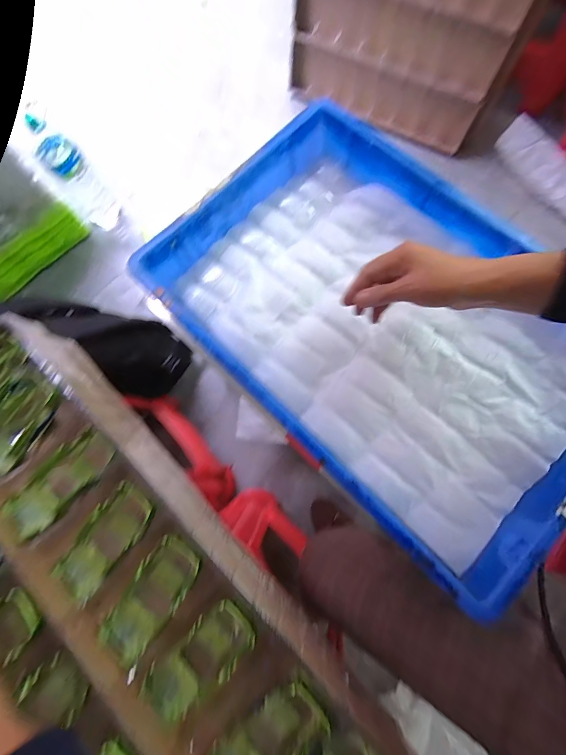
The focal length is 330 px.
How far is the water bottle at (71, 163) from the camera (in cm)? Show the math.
Edges: (24, 112), (111, 230)
Actual size ≈ 46.9 cm
Size in the image = √((111 − 24)² + (230 − 112)²) = 147 px
Distance from the camera = focal length × actual size / size in the image = 330 × 46.9 / 147 = 105.3 cm
